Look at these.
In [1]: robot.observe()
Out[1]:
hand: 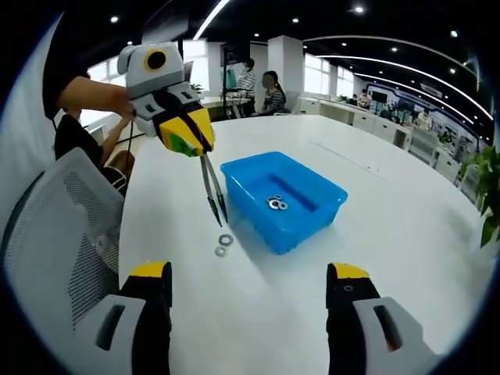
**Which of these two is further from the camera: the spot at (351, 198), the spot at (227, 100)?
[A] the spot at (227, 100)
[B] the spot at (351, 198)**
A

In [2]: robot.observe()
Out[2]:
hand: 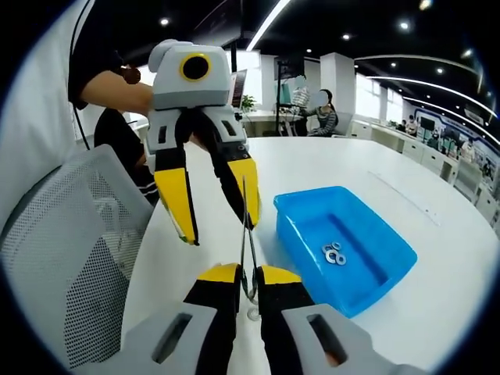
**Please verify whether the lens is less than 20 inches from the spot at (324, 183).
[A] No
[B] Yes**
B

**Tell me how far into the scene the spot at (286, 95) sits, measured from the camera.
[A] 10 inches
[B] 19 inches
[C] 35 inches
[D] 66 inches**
D

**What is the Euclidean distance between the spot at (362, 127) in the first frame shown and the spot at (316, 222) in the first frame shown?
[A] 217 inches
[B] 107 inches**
B

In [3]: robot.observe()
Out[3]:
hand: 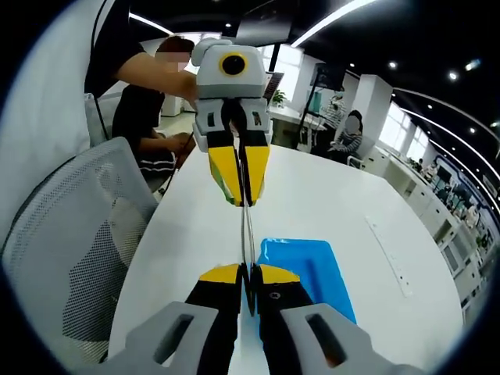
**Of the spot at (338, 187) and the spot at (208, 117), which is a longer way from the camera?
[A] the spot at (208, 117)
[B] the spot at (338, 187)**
B

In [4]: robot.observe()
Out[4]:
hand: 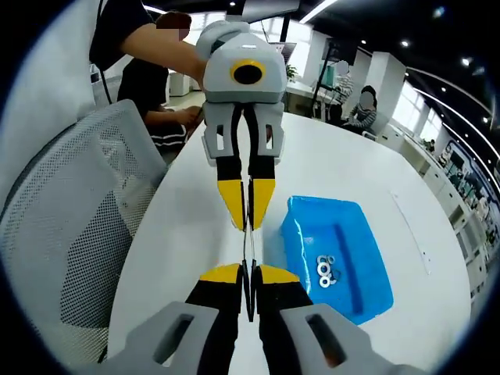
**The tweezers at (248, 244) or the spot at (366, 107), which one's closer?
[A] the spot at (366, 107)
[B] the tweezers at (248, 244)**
B

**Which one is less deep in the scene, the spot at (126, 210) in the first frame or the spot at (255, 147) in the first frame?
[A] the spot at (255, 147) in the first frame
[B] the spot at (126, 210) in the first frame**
B

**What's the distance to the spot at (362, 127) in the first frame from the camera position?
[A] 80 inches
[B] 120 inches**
A

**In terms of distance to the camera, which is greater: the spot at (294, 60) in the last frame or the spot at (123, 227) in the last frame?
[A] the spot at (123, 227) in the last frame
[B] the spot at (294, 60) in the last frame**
B

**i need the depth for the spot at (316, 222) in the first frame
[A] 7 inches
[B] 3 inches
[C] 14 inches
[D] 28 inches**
A

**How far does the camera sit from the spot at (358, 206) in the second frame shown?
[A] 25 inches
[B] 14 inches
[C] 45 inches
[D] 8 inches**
D

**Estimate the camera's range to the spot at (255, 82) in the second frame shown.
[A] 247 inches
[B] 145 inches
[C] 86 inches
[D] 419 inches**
B

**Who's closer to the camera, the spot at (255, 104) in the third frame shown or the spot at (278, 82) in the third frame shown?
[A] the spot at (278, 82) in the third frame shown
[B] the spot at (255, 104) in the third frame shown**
B

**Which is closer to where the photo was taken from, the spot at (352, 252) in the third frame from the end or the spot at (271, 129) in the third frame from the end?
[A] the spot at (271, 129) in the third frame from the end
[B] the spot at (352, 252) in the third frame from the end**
B

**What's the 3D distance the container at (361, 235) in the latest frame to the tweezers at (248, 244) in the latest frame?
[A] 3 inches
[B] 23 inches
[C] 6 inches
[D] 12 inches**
C

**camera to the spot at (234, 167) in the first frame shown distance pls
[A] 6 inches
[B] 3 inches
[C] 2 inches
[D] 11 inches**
D

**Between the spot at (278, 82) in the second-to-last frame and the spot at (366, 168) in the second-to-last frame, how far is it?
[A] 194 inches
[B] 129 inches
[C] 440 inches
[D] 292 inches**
B

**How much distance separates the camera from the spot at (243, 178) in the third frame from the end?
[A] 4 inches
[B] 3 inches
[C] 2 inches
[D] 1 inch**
A

